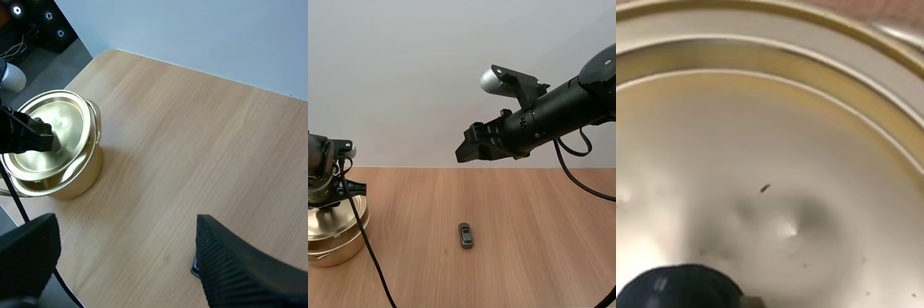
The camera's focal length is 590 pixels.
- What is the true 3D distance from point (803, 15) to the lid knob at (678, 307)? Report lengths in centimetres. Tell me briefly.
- Around 7.6 cm, point to point.
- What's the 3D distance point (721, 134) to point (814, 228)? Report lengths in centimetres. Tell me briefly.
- Close to 3.2 cm.
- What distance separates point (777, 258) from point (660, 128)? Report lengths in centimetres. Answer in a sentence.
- I get 4.3 cm.
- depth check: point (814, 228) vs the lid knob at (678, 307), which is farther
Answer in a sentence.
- My answer is point (814, 228).
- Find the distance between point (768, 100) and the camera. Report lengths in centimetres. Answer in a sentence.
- It's 14.7 cm away.
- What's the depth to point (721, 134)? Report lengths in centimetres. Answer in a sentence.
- It's about 14.5 cm away.
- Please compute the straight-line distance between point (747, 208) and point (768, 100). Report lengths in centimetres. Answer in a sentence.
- The distance is about 2.7 cm.
